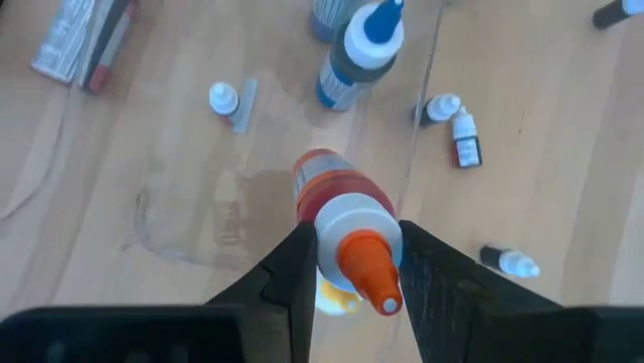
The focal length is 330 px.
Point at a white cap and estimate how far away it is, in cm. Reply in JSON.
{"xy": [224, 99], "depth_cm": 19.9}
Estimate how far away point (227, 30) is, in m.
0.24
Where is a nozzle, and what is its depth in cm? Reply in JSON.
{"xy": [365, 262], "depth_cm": 8.3}
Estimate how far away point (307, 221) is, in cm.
10.4
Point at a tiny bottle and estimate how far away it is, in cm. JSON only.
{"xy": [508, 261], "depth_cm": 23.8}
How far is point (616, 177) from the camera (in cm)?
29.0
